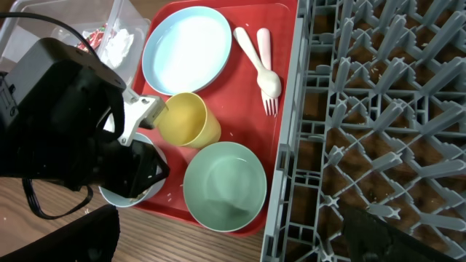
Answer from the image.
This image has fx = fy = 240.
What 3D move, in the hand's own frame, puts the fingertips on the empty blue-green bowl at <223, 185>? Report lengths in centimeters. Shift 1.2 cm left, 15.6 cm down and 22.3 cm forward.
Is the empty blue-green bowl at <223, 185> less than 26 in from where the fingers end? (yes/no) Yes
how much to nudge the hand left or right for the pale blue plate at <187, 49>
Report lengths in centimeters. 8.6 cm left or so.
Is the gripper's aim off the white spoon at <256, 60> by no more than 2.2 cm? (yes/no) No
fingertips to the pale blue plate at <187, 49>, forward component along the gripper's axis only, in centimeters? Still 40.7 cm.
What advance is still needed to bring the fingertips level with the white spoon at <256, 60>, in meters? About 0.340 m.
